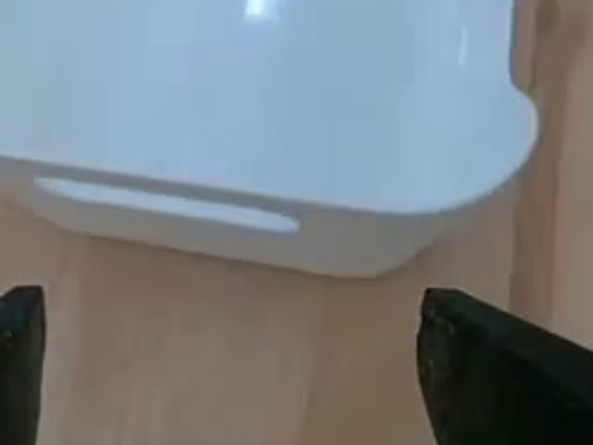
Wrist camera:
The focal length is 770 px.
Which has more distance from the camera: the spot at pixel 82,205 or the spot at pixel 303,348? -> spot at pixel 303,348
Determine the distance from the spot at pixel 513,412 to the spot at pixel 151,348. Answer in centimeters. -> 14.1
Which is nearer to the camera, would you say: the spot at pixel 346,232 or the spot at pixel 513,412? -> spot at pixel 513,412
Between the spot at pixel 575,362 and the spot at pixel 136,117, how much farther out is the latter, in centimeters? -> 14.8
Could you estimate how far the spot at pixel 151,348 is from the camera, in centimeters? -> 21.3
From the spot at pixel 136,117, how far is the spot at pixel 575,362, in centimeters? -> 17.4
